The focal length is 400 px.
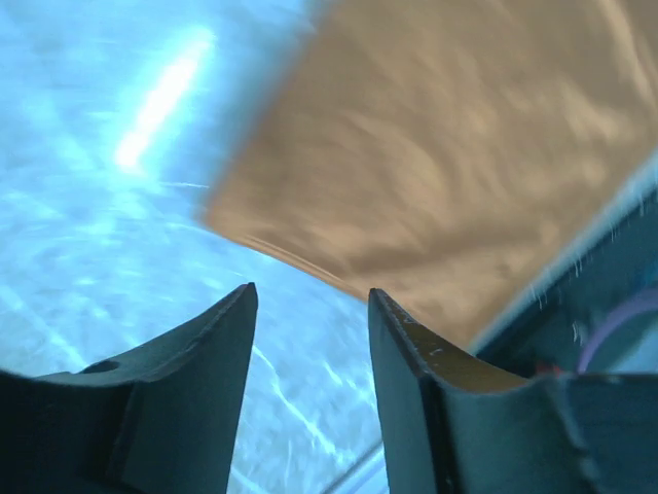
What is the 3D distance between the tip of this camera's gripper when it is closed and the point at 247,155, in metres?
0.121

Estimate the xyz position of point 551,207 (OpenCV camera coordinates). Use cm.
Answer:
(16.3, -3.1, 29.2)

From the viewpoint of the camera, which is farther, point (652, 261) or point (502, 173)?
point (652, 261)

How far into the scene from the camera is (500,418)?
4.3 cm

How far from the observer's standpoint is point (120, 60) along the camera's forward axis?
205 mm

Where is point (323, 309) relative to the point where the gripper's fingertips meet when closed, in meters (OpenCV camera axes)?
(0.003, 0.026, 0.143)

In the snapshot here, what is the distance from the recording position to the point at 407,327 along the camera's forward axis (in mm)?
104

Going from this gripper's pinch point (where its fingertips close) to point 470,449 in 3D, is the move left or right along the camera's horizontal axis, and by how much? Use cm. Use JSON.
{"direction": "right", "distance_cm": 2.5}

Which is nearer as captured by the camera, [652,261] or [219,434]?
[219,434]

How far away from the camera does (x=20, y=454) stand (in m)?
0.042

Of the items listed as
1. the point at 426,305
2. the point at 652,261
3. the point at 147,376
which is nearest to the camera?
the point at 147,376

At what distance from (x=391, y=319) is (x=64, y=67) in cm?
20.9

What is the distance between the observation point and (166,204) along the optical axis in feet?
0.789

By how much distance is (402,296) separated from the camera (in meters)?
0.301

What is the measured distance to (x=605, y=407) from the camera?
0.103 ft

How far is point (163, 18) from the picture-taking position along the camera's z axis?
20.1 cm

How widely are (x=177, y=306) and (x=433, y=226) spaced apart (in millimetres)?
183

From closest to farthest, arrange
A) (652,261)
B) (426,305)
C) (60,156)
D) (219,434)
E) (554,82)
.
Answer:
1. (219,434)
2. (60,156)
3. (554,82)
4. (426,305)
5. (652,261)

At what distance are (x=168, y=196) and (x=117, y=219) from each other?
1.32 inches

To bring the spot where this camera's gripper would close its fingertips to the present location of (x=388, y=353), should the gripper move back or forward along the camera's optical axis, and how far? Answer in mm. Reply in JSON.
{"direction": "back", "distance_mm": 47}

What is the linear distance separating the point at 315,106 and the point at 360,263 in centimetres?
10.9

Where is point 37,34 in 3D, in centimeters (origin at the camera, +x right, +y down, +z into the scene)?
(-14.2, -10.5, 19.5)

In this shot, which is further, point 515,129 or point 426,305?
point 426,305

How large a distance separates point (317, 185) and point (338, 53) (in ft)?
0.251

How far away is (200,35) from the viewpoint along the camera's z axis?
0.207m

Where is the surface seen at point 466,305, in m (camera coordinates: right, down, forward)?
(0.109, 0.044, 0.316)

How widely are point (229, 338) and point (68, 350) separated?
0.731ft
